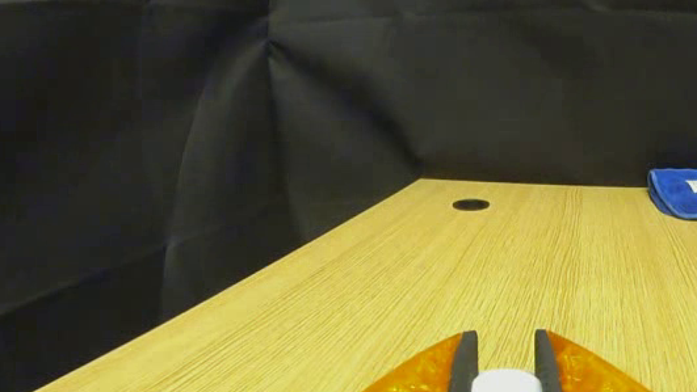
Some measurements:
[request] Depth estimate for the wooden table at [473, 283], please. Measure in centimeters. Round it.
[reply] Approximately 38 cm
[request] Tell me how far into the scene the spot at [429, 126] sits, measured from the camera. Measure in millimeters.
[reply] Approximately 727 mm
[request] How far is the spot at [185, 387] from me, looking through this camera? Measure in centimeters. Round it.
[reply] Approximately 25 cm
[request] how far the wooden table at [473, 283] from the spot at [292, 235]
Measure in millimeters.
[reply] Approximately 524 mm
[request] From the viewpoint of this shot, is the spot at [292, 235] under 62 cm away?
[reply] No
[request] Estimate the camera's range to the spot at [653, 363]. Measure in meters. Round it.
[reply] Approximately 0.21 m
